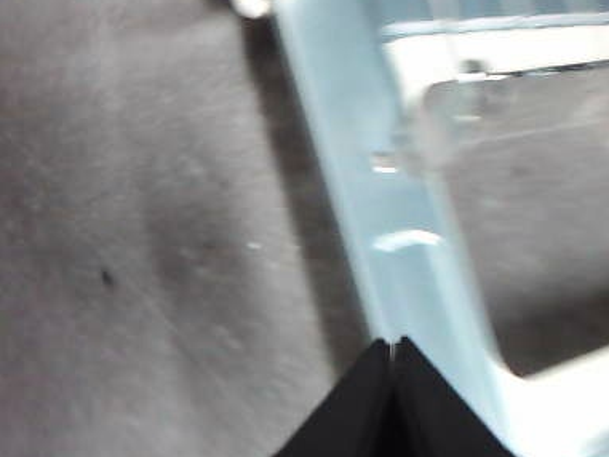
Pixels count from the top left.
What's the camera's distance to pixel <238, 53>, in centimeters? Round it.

24

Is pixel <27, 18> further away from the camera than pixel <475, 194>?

No.

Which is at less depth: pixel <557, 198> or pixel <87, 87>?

pixel <87, 87>

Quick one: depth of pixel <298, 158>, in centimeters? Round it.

24

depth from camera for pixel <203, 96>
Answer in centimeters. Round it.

23

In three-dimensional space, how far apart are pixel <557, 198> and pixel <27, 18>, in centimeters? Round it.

19

